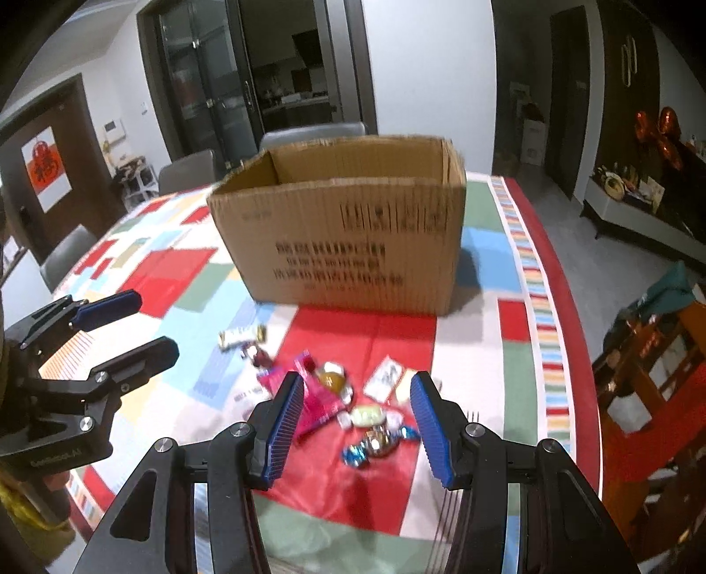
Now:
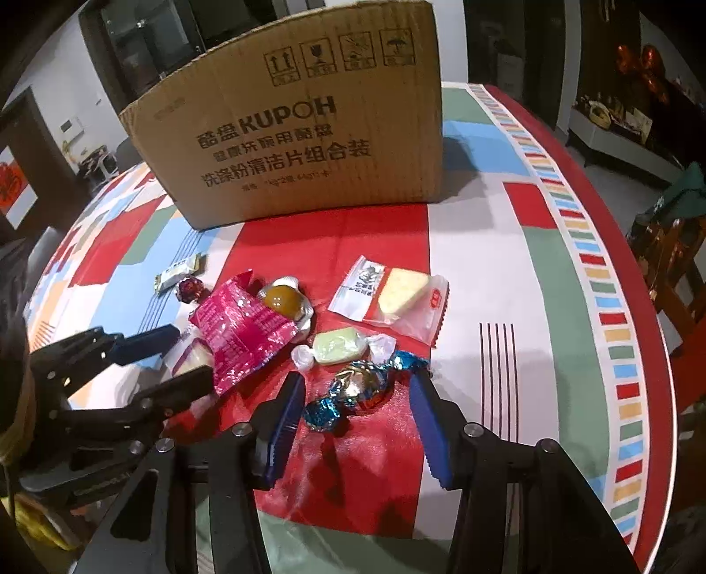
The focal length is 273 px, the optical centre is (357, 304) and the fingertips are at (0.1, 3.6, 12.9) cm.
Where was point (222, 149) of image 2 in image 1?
[294, 257]
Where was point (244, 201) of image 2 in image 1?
[301, 292]
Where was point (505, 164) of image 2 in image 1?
[504, 281]
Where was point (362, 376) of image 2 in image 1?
[381, 436]
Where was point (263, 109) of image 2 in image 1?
[333, 241]
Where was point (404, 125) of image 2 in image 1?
[429, 270]
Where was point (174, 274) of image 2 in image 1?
[240, 338]
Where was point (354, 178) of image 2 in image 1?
[389, 296]
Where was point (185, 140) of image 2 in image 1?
[265, 242]
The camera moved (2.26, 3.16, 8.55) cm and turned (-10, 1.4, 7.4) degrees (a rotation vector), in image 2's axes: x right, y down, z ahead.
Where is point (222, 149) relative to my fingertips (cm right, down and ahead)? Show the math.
Same point in image 1: (294, 257)
Lens distortion: too large to triangulate
Estimated depth ≈ 15.3 cm
Right of the camera ≈ -9.6 cm
Down from the camera ≈ -11.0 cm
Offset = (right, down, depth) − fingertips = (-9.6, -11.0, 15.3) − (0.1, 3.6, 12.9) = (-9.7, -14.6, 2.4) cm
Between the fingers? no
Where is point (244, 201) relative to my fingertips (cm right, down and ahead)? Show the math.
Same point in image 1: (301, 292)
Lens distortion: too large to triangulate
Estimated depth ≈ 19.9 cm
Right of the camera ≈ -9.3 cm
Down from the camera ≈ -8.5 cm
Offset = (right, down, depth) − fingertips = (-9.3, -8.5, 19.9) − (0.1, 3.6, 12.9) = (-9.4, -12.1, 7.0) cm
Between the fingers? no
